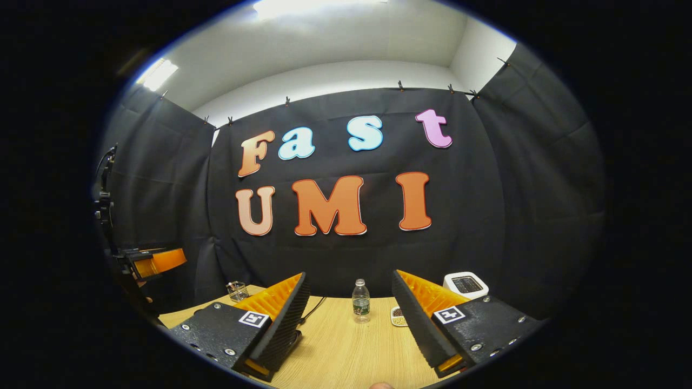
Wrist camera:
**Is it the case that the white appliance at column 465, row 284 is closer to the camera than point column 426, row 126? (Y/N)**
Y.

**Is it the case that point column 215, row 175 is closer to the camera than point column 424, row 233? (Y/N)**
N.

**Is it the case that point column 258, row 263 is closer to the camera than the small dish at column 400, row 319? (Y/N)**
N.

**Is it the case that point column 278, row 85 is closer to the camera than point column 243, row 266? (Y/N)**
N.

